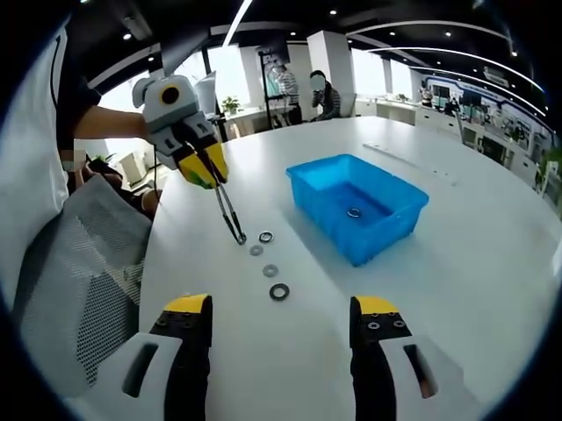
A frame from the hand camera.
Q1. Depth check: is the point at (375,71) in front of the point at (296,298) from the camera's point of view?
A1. No.

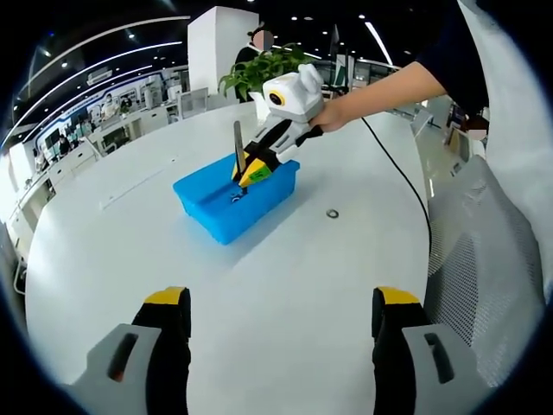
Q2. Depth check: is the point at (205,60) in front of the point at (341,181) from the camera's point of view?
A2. No.

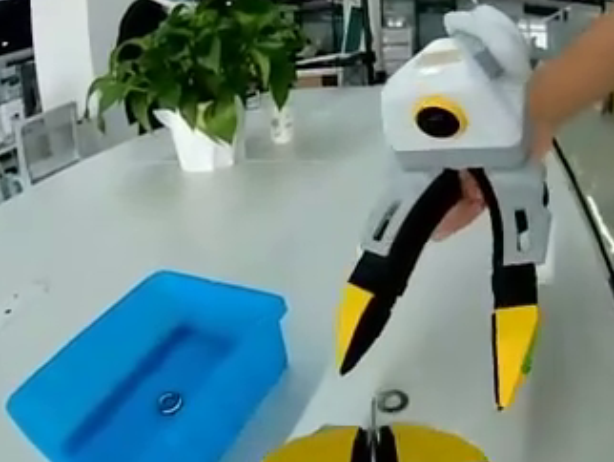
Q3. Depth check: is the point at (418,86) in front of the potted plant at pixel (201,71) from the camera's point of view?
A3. Yes.

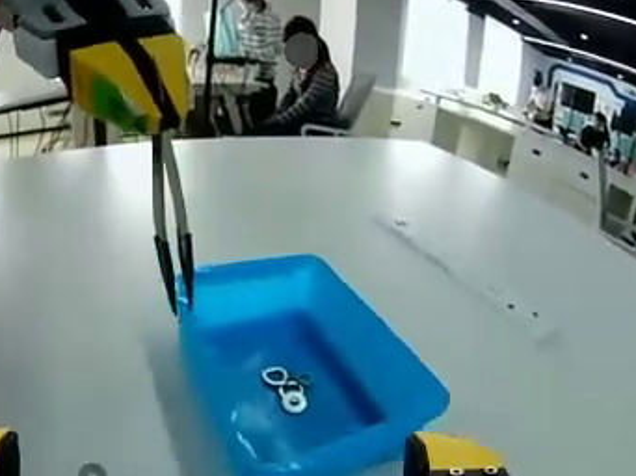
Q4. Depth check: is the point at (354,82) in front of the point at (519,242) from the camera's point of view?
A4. No.

